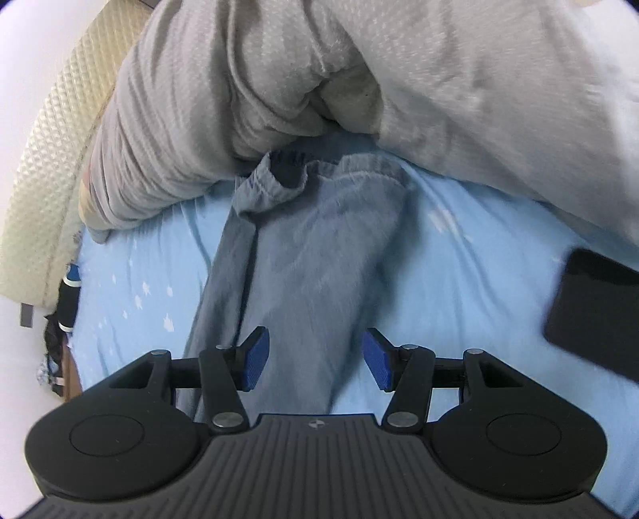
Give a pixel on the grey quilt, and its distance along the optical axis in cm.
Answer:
[419,80], 12.4 cm

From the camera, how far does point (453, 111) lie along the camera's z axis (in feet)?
0.41

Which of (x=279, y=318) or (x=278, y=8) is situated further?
(x=279, y=318)

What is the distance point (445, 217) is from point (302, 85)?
0.15 m

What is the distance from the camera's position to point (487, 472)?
0.04 m

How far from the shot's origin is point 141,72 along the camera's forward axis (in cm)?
22.2

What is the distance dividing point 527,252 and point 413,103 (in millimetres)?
139

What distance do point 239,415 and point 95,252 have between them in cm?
121.6

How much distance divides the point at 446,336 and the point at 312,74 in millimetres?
219

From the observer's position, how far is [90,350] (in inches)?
31.46

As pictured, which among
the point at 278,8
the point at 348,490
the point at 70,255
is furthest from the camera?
the point at 70,255

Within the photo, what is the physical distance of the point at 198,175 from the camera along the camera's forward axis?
1.066ft

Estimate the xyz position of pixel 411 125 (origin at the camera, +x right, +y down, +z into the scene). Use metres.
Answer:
(0.065, -0.094, 0.183)

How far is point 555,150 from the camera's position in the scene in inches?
3.60

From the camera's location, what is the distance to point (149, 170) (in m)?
0.34

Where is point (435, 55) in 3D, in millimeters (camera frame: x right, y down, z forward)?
(58, -101, 111)

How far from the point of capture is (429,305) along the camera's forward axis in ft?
0.74

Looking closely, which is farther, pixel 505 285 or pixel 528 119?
pixel 505 285
